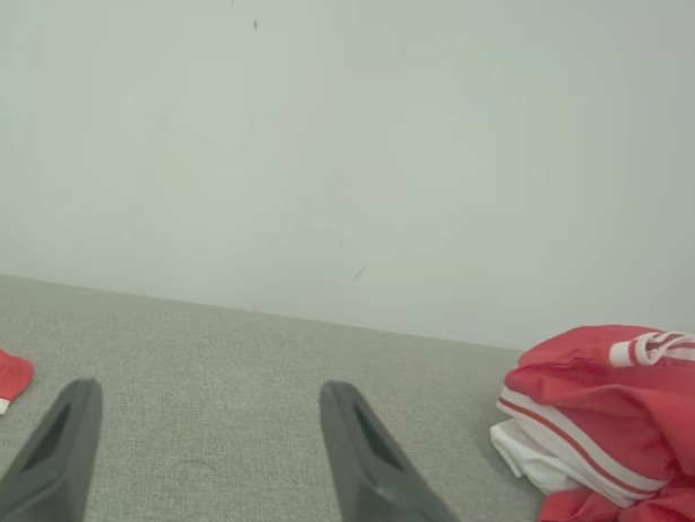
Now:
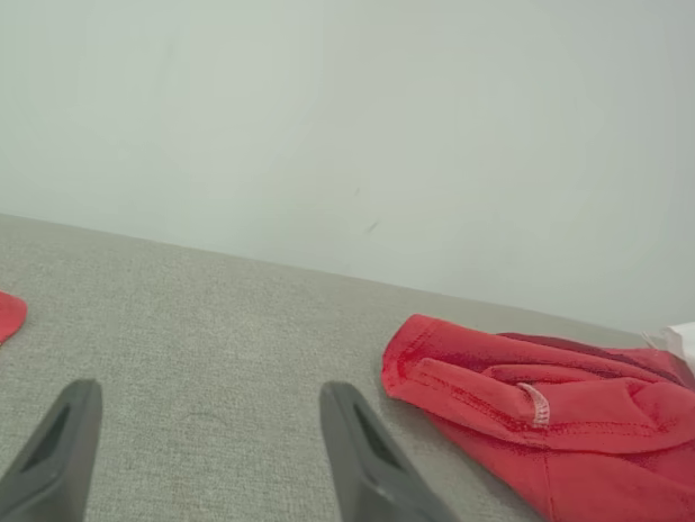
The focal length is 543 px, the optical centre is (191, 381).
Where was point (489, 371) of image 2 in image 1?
moved
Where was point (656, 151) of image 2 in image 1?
[621, 194]
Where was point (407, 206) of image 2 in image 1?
[389, 254]
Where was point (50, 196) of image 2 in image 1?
[52, 256]
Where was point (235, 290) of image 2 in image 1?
[224, 343]
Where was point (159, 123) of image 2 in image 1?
[152, 187]
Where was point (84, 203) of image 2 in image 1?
[85, 261]
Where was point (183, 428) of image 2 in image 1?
[176, 475]
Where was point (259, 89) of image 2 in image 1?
[244, 153]
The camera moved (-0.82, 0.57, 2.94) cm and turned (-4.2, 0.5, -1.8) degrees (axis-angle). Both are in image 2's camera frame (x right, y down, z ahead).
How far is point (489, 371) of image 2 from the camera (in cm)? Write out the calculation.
Same point in image 1: it moved, so can't triangulate
Depth by eye: about 28.3 cm
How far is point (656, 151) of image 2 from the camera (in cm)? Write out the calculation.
Same point in image 1: (621, 194)
Lens distortion: too large to triangulate
Depth by eye: about 59.8 cm
